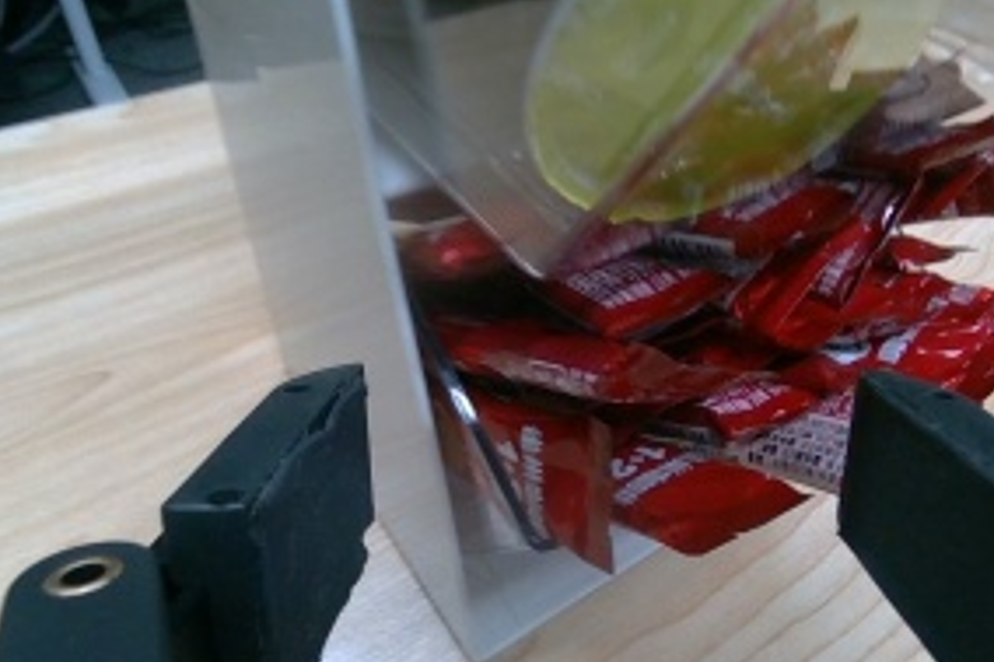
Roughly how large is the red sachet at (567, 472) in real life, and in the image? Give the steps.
Physical size ≈ 3.0 cm
Edge pixels: (534, 406), (611, 560)
Size in the image = sqrt((611 - 534)^2 + (560 - 406)^2) = 172 px
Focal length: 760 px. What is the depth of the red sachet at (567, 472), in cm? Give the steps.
Depth = focal length * physical size / size in the image = 760 * 3.0 / 172 = 13.3 cm
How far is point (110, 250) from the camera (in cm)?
29.8
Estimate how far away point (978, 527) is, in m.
0.07
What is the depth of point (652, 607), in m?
0.21
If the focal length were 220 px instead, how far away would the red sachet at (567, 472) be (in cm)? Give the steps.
Depth = focal length * physical size / size in the image = 220 * 3.0 / 172 = 3.8 cm
